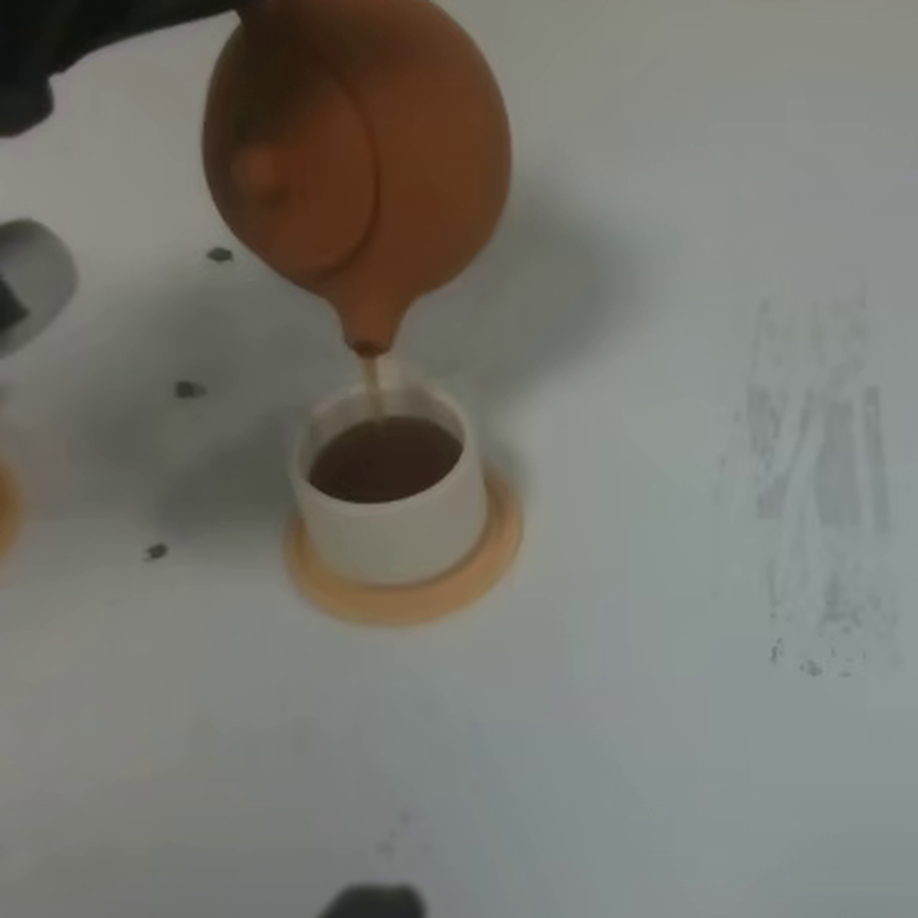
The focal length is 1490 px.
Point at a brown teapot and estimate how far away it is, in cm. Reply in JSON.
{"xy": [356, 117], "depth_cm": 34.6}
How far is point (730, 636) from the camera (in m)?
0.445
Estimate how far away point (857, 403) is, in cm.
51.2
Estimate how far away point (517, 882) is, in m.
0.393
